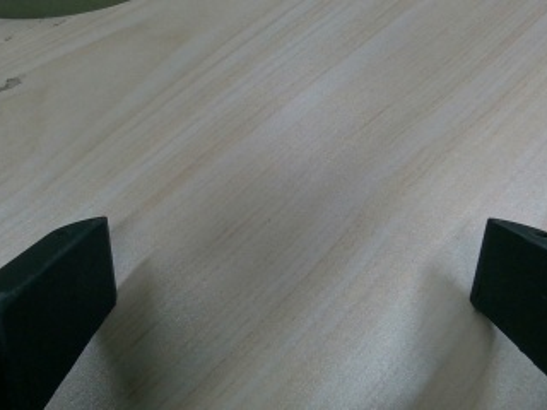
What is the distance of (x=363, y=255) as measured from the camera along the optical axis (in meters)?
0.105

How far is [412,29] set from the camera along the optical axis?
0.148m

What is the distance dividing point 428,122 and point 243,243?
0.075m

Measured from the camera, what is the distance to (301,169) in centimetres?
11.7

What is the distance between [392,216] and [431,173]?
2.1 centimetres

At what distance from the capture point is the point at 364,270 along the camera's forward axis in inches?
4.07

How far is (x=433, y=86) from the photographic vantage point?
0.442ft

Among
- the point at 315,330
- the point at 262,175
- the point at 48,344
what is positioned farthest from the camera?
the point at 262,175

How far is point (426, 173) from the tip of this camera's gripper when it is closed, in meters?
0.046

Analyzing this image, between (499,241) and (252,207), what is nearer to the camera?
(499,241)

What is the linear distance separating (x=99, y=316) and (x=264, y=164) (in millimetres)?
64

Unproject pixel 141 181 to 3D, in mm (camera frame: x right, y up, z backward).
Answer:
(-41, 7, -114)

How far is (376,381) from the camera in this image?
0.299 feet

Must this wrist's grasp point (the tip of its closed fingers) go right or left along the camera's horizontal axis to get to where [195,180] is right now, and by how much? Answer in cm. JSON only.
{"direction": "left", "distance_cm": 3.0}

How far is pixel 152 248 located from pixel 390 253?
6.7 cm

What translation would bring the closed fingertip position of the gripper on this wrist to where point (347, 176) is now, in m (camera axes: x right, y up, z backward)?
(0.018, 0.016, -0.003)

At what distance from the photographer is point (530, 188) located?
11.6cm

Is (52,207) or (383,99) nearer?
(52,207)

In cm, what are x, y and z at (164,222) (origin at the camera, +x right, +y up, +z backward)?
(-3.2, -0.5, -10.8)

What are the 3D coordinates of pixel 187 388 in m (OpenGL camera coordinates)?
(-0.021, -0.045, -0.089)

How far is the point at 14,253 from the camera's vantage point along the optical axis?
102 millimetres

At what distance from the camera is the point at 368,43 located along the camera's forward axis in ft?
0.472

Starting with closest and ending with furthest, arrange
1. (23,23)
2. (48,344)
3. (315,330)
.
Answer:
(48,344) → (315,330) → (23,23)

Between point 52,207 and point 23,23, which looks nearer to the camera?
point 52,207

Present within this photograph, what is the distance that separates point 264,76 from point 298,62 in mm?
15

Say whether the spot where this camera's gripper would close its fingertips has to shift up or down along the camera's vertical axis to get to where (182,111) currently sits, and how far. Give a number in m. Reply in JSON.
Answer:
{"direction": "up", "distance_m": 0.039}

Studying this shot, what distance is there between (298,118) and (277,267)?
2.07 inches
